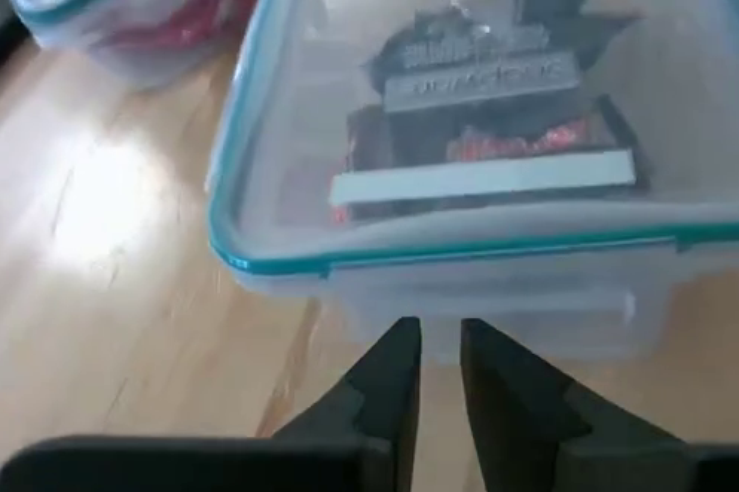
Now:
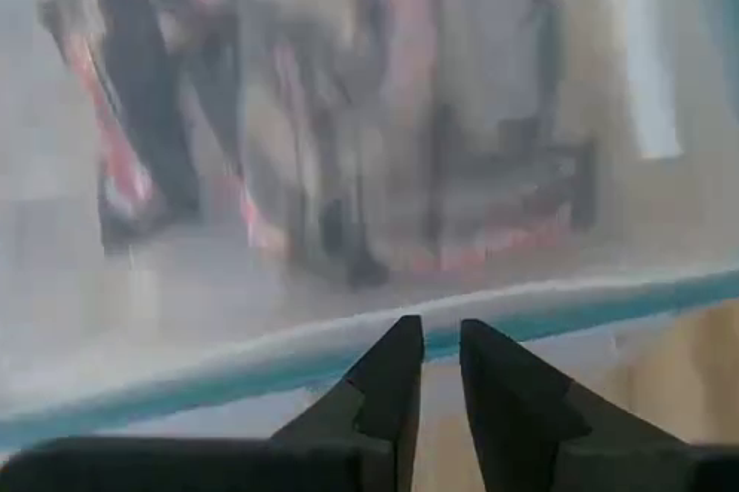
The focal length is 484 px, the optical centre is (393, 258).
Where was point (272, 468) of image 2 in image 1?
on the gripper
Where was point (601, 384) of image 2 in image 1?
out of view
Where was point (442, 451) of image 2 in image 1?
hidden
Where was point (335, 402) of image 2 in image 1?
on the gripper
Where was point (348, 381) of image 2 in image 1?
on the gripper
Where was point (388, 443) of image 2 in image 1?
on the gripper
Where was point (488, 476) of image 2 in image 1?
on the gripper
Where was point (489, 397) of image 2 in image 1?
on the gripper
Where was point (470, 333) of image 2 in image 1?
on the gripper
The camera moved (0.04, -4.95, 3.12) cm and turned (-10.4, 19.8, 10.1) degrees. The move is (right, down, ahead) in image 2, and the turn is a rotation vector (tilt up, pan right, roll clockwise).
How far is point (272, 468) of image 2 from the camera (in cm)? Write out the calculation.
In image 1: it moves with the camera, so can't triangulate
Depth by eye ≈ 3.5 cm
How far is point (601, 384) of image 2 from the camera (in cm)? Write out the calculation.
In image 1: out of view, so can't triangulate
Depth by eye ≈ 16.5 cm
